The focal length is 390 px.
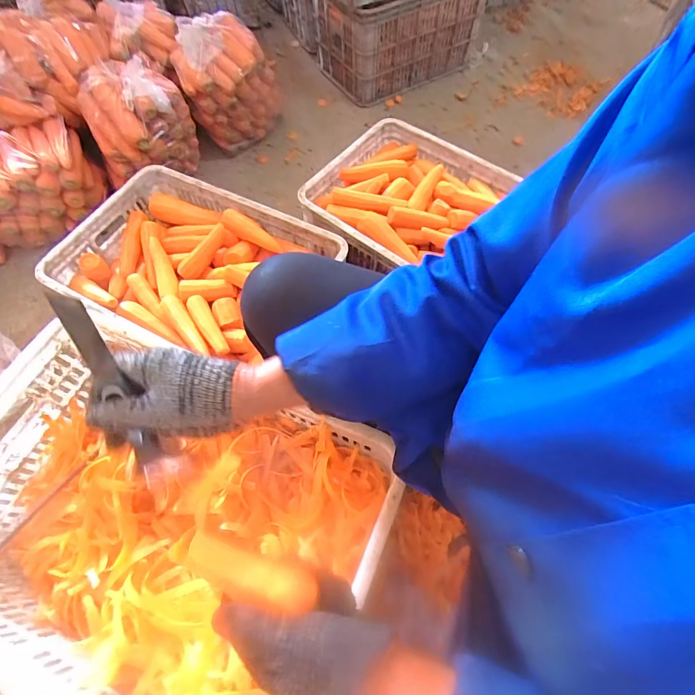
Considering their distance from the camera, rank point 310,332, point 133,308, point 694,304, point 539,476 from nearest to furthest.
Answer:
point 694,304 < point 539,476 < point 310,332 < point 133,308

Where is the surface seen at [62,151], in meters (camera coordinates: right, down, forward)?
(-0.755, -0.519, 1.032)

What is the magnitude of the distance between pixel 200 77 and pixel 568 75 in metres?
1.35

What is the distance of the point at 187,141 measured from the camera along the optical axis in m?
1.18

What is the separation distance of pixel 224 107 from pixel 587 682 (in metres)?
1.43

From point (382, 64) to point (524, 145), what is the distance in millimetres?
575

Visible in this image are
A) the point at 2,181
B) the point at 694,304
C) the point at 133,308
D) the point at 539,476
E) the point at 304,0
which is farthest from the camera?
the point at 304,0

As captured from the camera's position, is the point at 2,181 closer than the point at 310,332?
No

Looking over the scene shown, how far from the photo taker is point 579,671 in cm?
22.0

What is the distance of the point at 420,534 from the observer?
2.312ft

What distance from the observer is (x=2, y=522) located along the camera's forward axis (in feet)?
2.19

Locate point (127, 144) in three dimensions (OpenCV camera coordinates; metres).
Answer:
(-0.598, -0.552, 1.062)

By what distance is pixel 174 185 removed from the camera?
3.068ft

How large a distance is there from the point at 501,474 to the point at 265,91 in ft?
4.69

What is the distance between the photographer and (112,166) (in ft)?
3.70

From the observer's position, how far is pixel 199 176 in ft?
4.24

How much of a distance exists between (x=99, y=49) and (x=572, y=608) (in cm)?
166.3

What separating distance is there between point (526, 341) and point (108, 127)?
123.1 cm

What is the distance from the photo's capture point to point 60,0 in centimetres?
130.8

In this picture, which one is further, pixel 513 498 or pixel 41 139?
pixel 41 139

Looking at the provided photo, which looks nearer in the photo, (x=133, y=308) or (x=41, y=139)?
(x=133, y=308)

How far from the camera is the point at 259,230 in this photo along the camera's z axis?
2.659 feet

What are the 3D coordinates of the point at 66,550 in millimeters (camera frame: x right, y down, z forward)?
(-426, 308, 592)
